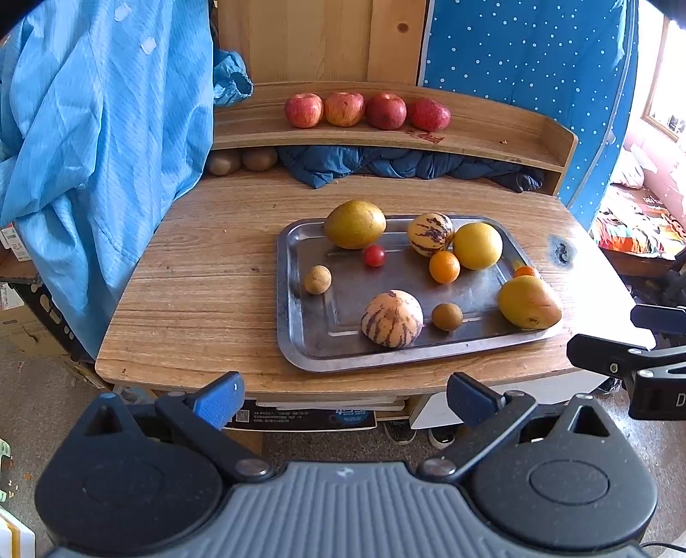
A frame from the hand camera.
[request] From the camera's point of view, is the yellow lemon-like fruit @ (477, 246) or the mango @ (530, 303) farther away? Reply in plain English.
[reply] The yellow lemon-like fruit is further.
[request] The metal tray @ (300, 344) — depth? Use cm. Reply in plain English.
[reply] 28.5 cm or so.
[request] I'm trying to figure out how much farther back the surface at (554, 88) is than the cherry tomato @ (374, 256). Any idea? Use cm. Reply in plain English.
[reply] Around 8.4 cm deeper.
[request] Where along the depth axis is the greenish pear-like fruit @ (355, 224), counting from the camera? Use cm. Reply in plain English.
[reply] It's roughly 33.8 cm from the lens.
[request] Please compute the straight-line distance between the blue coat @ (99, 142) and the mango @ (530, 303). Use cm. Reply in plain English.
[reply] Estimated: 48.8 cm.
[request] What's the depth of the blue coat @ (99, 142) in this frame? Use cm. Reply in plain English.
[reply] The camera is 24.2 cm from the blue coat @ (99, 142).
